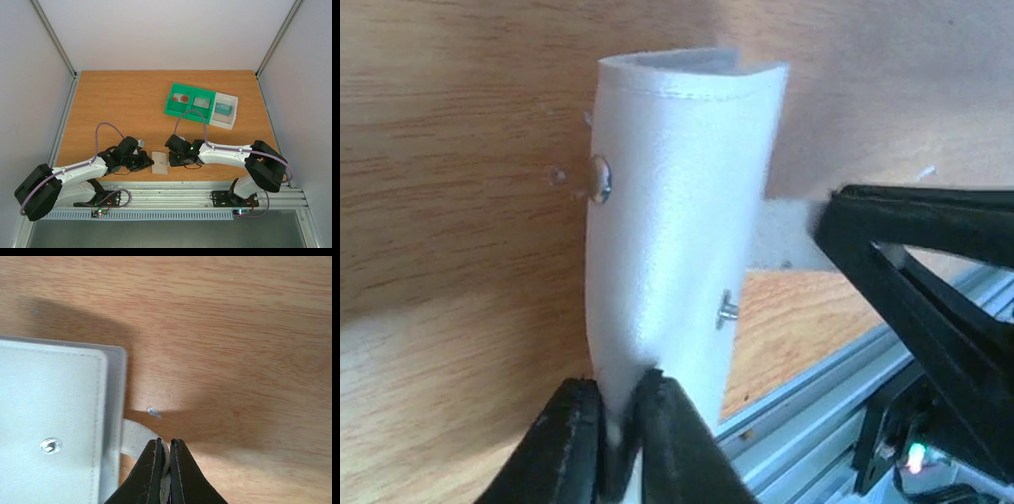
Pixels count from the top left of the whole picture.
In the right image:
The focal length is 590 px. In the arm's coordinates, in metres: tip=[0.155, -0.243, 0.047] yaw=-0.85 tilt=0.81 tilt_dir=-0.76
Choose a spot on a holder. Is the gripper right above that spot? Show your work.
Holder: pixel (680, 221)
Where the gripper would land: (480, 314)
Offset right in the picture ≈ 0.005 m
Offset up in the picture ≈ 0.034 m
Picture right, in the arm's axes = (cos(yaw), sin(yaw)) = (cos(-0.85), sin(-0.85)) = (0.660, -0.751)
Picture up, in the arm's axes = (-sin(yaw), cos(yaw)) = (0.751, 0.660)
Move = offset right * picture right + offset up * picture up = 0.005 * (0.660, -0.751) + 0.034 * (0.751, 0.660) = (0.029, 0.019) m
Goal = tip + move = (0.155, -0.243) + (0.029, 0.019) = (0.184, -0.224) m
Length of the move = sqrt(0.029^2 + 0.019^2) = 0.035 m
Lined up (within 0.02 m)? 0.035 >= 0.02, so no
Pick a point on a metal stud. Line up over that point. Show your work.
Metal stud: pixel (602, 179)
Where the gripper would land: (480, 314)
Offset right in the picture ≈ -0.001 m
Offset up in the picture ≈ 0.040 m
Picture right, in the arm's axes = (cos(yaw), sin(yaw)) = (cos(-0.85), sin(-0.85)) = (0.660, -0.751)
Picture up, in the arm's axes = (-sin(yaw), cos(yaw)) = (0.751, 0.660)
Move = offset right * picture right + offset up * picture up = -0.001 * (0.660, -0.751) + 0.040 * (0.751, 0.660) = (0.029, 0.027) m
Goal = tip + move = (0.155, -0.243) + (0.029, 0.027) = (0.184, -0.216) m
Length of the move = sqrt(0.029^2 + 0.027^2) = 0.040 m
Already lined up (within 0.02 m)? 0.040 >= 0.02, so no
